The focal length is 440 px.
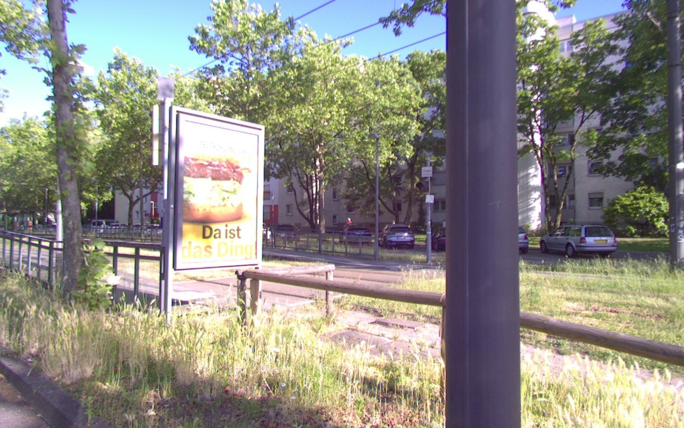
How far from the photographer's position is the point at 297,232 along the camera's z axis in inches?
758

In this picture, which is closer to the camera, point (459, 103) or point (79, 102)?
point (459, 103)

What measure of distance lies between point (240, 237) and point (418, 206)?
43.2 meters

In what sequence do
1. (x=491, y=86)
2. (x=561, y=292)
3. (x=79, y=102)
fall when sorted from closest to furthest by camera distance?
(x=491, y=86), (x=79, y=102), (x=561, y=292)

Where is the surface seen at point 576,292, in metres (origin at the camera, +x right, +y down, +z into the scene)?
(4.63, 1.51, 9.01)

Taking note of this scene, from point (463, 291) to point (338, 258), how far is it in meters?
8.86

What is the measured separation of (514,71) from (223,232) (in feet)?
14.7

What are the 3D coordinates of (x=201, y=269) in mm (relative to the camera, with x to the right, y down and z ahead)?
(-1770, 674, 5458)

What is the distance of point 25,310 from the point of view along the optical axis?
254 inches

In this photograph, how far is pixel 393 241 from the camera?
26.1m

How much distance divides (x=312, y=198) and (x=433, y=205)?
42.3 ft

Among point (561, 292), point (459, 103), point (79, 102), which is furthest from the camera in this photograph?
point (561, 292)

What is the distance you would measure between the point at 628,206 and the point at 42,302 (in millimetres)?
37036

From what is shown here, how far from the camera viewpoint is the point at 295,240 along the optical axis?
19076 millimetres

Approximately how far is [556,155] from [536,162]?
449cm

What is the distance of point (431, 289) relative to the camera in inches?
351

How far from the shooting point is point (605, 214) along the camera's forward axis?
35465 millimetres

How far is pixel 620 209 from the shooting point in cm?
3358

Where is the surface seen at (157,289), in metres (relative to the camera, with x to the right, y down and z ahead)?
(-3.80, 1.52, 8.89)

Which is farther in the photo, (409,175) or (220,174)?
(409,175)

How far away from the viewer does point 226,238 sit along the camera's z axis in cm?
574

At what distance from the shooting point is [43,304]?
688 centimetres

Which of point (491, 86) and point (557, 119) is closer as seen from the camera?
point (491, 86)
